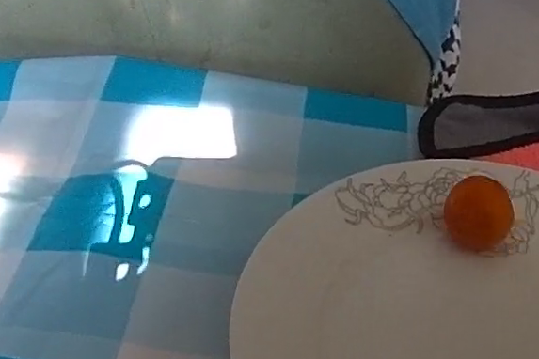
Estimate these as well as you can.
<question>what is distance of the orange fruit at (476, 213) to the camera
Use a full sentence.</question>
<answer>From where the picture was taken, the orange fruit at (476, 213) is about 29.5 centimeters away.</answer>
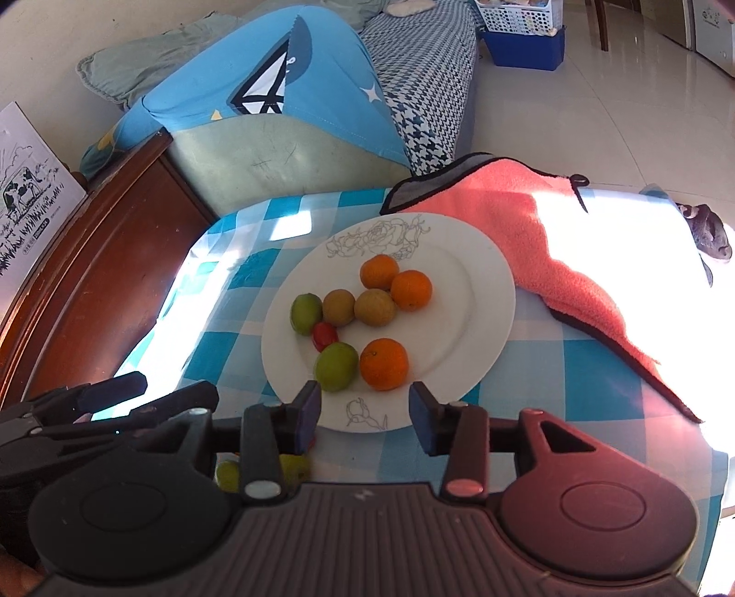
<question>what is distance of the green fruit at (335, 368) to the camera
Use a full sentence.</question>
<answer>From where the picture was taken, the green fruit at (335, 368) is about 22.5 centimeters away.</answer>
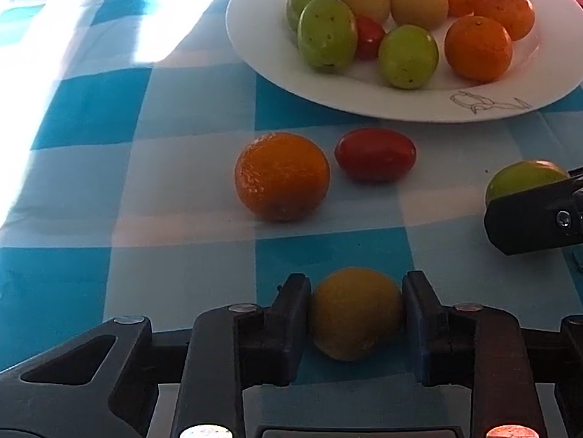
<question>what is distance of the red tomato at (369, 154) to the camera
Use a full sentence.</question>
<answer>From where the picture was taken, the red tomato at (369, 154) is about 19.8 centimeters away.</answer>
